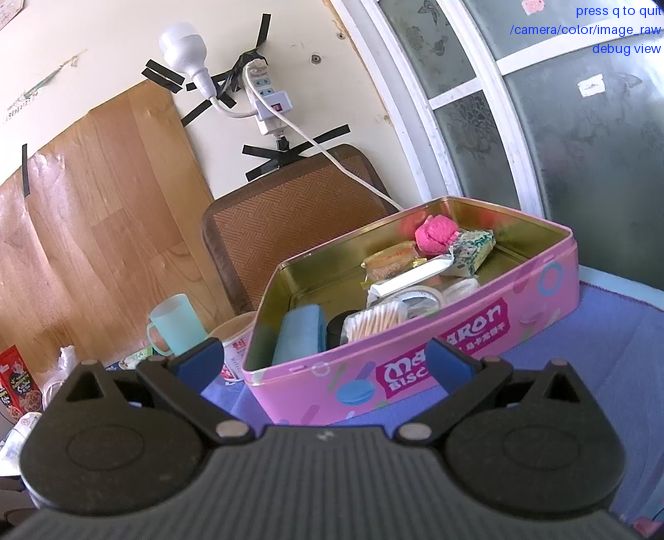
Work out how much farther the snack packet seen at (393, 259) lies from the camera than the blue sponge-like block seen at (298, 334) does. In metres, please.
0.123

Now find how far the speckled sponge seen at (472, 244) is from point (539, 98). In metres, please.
0.231

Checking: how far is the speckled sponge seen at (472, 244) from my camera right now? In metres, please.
0.360

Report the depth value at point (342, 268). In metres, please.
0.520

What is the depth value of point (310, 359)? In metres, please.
0.207

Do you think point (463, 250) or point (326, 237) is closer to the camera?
point (463, 250)

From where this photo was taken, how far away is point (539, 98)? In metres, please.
0.291

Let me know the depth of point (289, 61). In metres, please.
0.564

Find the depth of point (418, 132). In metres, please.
0.615

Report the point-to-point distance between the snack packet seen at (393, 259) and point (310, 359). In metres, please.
0.261

